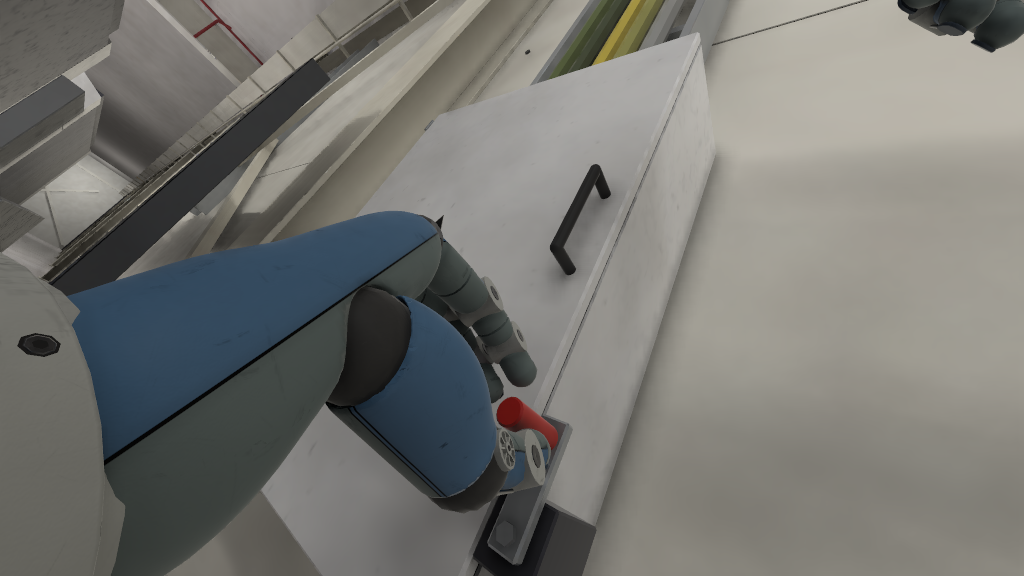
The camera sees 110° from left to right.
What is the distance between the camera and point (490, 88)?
1.681 metres

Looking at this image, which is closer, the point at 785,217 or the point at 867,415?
the point at 867,415

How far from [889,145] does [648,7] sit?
0.765 m

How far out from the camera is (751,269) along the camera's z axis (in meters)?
0.565

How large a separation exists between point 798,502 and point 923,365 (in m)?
0.207

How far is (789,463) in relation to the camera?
41.1cm

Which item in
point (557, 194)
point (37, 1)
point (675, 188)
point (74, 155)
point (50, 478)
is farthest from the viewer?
point (74, 155)

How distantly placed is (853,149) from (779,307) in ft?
1.074

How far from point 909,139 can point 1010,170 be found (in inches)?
4.85

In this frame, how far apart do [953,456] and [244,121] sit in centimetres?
129.5

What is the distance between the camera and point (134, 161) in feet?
70.612

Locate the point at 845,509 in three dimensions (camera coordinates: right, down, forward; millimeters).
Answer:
(337, 224, 369)

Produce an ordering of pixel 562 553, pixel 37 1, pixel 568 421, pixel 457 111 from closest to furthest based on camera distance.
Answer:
pixel 562 553 → pixel 568 421 → pixel 457 111 → pixel 37 1

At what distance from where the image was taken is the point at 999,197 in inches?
18.20

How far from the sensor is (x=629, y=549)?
435mm

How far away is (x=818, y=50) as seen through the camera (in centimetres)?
77.7

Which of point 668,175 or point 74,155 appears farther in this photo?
point 74,155

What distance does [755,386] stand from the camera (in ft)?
1.545

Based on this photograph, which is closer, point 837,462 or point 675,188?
point 837,462

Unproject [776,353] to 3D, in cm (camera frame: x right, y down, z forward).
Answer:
(34.8, 8.6, 48.1)

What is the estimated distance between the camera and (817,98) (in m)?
0.701

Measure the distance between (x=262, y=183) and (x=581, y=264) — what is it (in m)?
3.641

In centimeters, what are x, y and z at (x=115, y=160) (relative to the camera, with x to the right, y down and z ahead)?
(-2564.3, -824.6, 2366.5)
